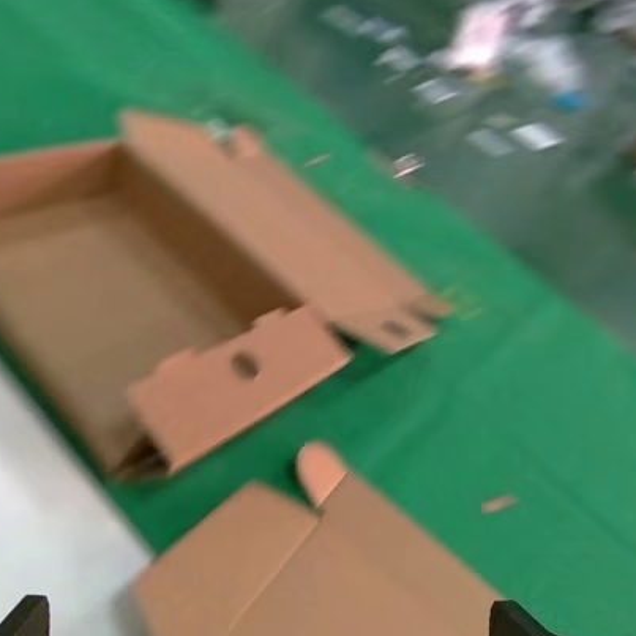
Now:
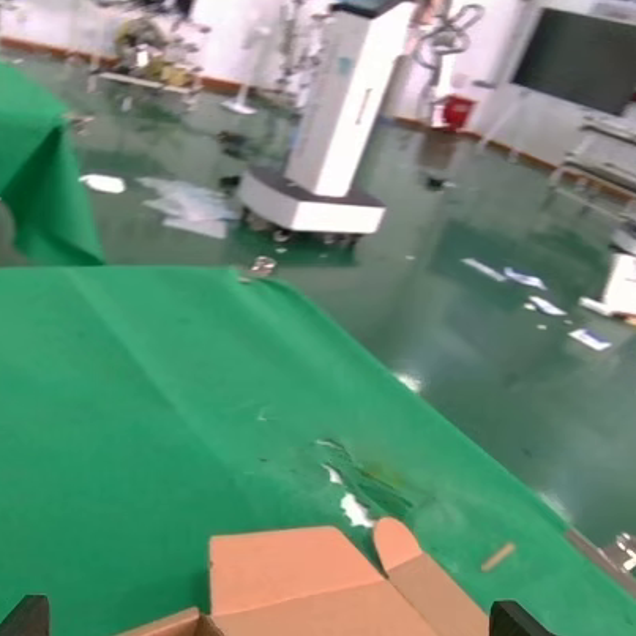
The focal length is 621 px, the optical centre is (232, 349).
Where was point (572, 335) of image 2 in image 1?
[418, 87]
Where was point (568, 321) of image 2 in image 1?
[417, 74]
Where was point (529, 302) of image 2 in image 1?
[384, 55]
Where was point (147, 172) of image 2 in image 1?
out of view
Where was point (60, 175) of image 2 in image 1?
out of view
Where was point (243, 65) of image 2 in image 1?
out of view
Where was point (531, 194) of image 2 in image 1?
out of view
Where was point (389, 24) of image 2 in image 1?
out of view
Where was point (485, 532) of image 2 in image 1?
[310, 147]
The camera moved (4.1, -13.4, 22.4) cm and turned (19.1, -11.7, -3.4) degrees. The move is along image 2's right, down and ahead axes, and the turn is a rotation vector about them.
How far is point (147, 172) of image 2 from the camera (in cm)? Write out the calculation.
In image 1: out of view, so can't triangulate
Estimated depth ≈ 343.4 cm
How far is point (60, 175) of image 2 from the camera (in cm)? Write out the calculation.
In image 1: out of view, so can't triangulate
Estimated depth ≈ 129.5 cm
